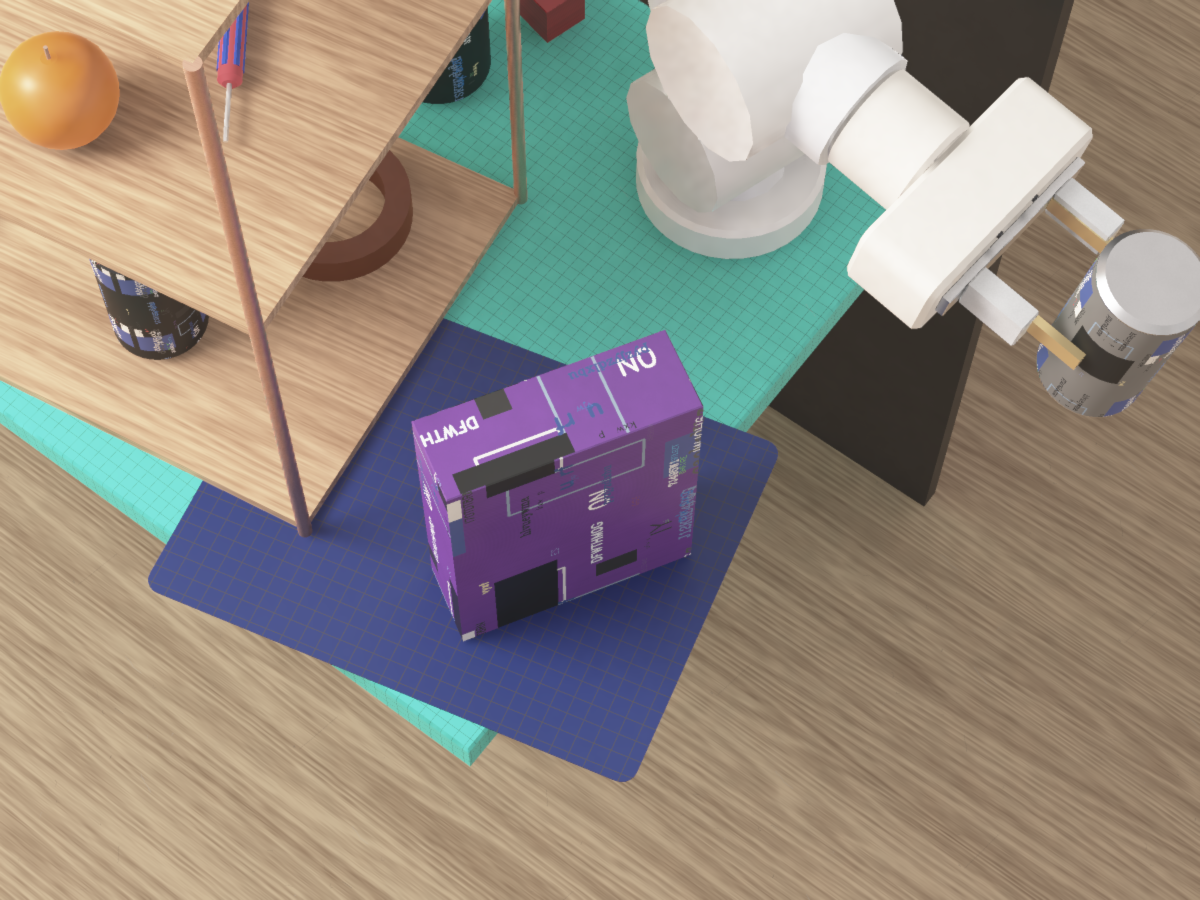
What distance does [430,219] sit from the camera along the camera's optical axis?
1743 millimetres

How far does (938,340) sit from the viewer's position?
219.5 centimetres

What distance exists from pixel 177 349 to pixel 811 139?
0.50 metres

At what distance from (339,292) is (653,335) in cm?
33.2

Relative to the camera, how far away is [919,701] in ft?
7.75

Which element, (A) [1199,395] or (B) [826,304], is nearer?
(B) [826,304]

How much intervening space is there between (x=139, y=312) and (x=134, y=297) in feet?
0.06

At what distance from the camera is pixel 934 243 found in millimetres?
1375

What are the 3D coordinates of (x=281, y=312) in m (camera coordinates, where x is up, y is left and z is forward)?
(0.097, 0.224, 1.706)

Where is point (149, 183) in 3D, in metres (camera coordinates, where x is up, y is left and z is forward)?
(0.159, 0.269, 1.448)

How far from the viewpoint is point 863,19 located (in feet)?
4.63

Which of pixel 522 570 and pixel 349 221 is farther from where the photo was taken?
pixel 349 221

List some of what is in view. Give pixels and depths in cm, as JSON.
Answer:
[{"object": "box", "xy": [560, 483], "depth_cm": 145.5}]

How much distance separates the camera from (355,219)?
5.716 feet

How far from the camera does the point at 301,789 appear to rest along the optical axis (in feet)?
7.60

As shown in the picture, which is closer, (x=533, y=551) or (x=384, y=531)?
(x=533, y=551)

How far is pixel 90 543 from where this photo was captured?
95.91 inches

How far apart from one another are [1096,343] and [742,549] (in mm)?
1087
